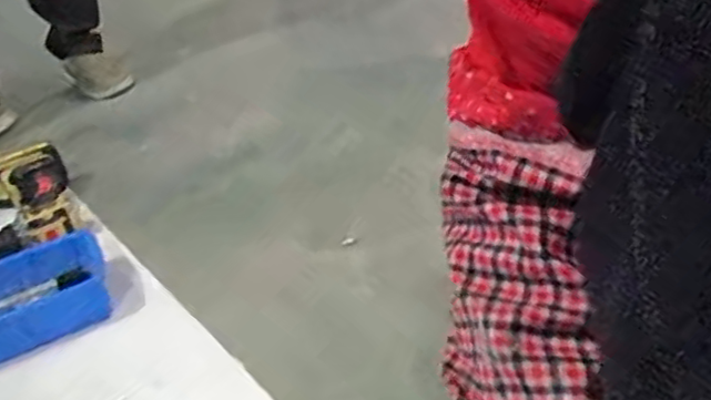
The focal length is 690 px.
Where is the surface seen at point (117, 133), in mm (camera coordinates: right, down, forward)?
(-415, -116, 1181)

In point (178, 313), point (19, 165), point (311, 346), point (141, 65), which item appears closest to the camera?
point (311, 346)

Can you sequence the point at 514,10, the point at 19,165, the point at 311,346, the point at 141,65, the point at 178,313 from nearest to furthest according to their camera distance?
1. the point at 514,10
2. the point at 311,346
3. the point at 178,313
4. the point at 19,165
5. the point at 141,65

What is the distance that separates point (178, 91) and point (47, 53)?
25.3 centimetres

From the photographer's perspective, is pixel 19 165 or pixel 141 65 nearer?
pixel 19 165

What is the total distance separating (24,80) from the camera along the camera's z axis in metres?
1.224

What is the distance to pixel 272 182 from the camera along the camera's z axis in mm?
1017

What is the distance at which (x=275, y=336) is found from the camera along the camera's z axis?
2.265ft

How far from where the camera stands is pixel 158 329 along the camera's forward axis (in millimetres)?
739

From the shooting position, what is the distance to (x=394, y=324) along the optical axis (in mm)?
694

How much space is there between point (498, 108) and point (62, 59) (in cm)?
122.5

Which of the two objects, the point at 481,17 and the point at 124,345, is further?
the point at 124,345

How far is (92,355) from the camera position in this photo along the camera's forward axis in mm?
729

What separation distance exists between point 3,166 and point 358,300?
0.552 m

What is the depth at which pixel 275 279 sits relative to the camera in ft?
2.610

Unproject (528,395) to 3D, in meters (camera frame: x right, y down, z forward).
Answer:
(0.070, 0.079, 0.286)

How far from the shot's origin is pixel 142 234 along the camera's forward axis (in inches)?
36.24

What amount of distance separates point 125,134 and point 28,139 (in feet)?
0.564

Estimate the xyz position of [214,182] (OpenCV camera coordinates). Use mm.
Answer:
(-209, -26, 1013)

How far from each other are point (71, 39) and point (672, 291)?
128.4cm

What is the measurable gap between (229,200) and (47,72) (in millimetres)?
573

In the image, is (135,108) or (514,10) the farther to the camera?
(135,108)

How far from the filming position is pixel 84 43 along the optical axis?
1354 millimetres
